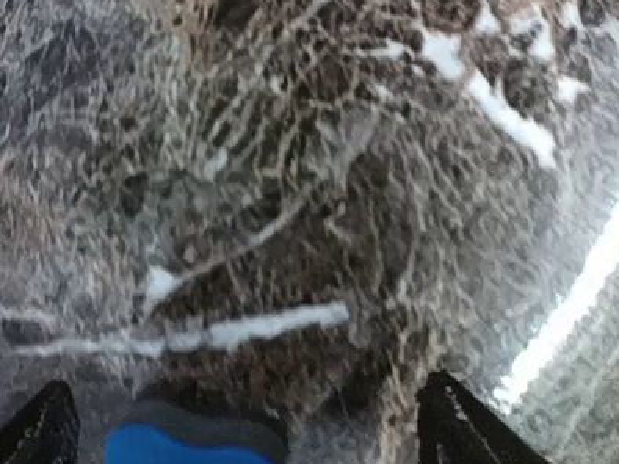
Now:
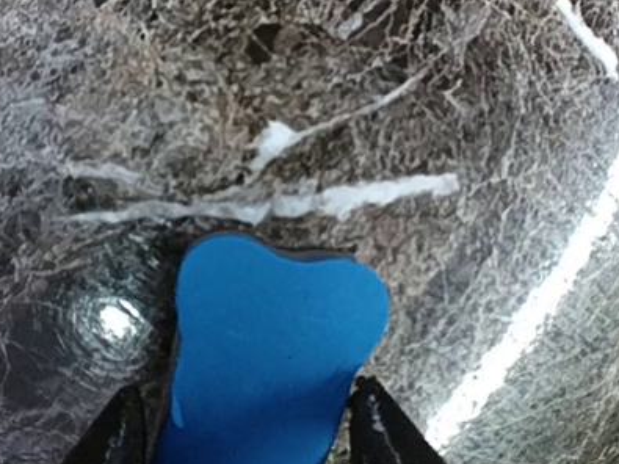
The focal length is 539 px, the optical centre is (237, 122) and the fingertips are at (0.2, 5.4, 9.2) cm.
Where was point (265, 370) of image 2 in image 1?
out of view
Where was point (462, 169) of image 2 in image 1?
[351, 297]
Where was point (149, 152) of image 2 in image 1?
[58, 299]
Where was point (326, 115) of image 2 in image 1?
[202, 259]
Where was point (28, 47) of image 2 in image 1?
out of view
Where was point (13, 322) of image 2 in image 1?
out of view
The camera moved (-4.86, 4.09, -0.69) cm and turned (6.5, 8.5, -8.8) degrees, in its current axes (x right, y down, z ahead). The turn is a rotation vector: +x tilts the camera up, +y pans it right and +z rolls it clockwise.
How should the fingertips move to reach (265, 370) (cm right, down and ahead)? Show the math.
Same point in image 1: out of view, so can't triangulate
Estimated depth ≈ 8.4 cm
Right of the camera ≈ 0.5 cm
Down from the camera ≈ 4.2 cm
From the fingertips = (right, down, depth) − fingertips = (0.5, 4.2, 8.4) − (0.2, 5.4, 9.2) = (0.3, -1.2, -0.8) cm
Is that point where the fingertips would close? maybe
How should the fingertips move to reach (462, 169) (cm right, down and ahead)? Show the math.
Same point in image 1: (351, 297)
Lens distortion: noticeable, but triangulation still works here
Without the rotation = (351, 297) rotated by (-6.5, -8.5, 8.8) degrees = (239, 374)
Shift in x = 239 − 462 = -223 px
Pixels from centre = 239 − 237 = 2 px
Depth = (focal length × move right − pixels from centre × move ahead) / shift = (539 × (-4.86) − 2 × (-0.69)) / (-223) = (-2619.54 − (-1.38)) / (-223) = -2618.16 / (-223) = 11.7 cm
Right of the camera ≈ 5.2 cm
Down from the camera ≈ 1.1 cm
From the fingertips = (right, down, depth) − fingertips = (5.2, 1.1, 11.7) − (0.2, 5.4, 9.2) = (5.0, -4.3, 2.5) cm
Is that point where the fingertips would close? no
